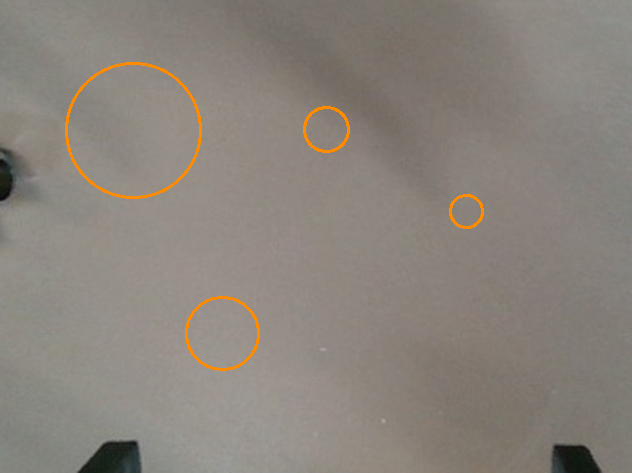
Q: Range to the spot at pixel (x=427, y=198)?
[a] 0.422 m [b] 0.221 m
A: b
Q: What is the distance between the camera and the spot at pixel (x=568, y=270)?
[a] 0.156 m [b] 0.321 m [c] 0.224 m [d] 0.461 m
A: c
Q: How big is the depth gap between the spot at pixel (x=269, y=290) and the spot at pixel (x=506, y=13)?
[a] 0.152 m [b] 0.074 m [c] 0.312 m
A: b
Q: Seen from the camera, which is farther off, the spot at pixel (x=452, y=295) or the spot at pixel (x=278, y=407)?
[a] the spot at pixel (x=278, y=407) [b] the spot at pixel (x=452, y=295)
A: a
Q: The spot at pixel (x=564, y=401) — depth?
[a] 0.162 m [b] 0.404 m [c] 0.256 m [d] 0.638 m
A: c
